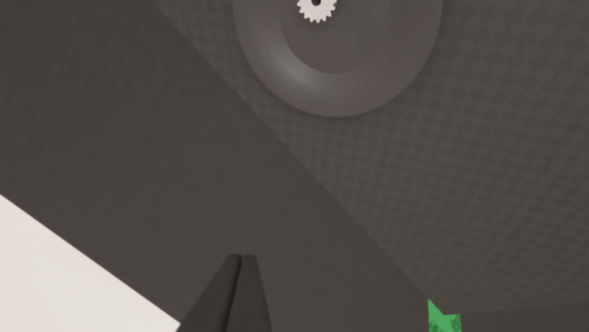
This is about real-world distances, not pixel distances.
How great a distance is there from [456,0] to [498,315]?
7.273ft

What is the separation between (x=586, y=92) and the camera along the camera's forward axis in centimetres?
26.7

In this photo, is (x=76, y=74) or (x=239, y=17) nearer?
(x=239, y=17)

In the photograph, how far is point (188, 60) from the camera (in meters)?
1.452

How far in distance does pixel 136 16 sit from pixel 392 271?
1.984m

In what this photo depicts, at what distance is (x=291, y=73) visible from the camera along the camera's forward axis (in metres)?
0.334

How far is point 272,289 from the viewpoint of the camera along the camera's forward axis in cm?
257.5

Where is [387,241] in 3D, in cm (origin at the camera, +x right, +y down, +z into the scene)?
(14.2, 11.4, 46.2)

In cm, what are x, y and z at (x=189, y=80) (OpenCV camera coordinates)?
(-52.9, -42.8, 152.4)

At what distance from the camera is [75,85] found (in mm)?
1813

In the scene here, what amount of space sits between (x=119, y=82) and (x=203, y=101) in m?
0.531

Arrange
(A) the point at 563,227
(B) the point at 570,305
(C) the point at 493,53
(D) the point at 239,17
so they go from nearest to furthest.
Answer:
(C) the point at 493,53 → (D) the point at 239,17 → (A) the point at 563,227 → (B) the point at 570,305

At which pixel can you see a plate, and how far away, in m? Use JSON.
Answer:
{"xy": [338, 51], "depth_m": 0.309}

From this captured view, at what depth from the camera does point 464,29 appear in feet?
0.877

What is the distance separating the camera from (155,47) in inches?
57.73

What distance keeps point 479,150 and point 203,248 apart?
2.501 m

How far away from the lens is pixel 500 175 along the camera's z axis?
1.114 ft

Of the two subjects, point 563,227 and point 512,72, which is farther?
point 563,227
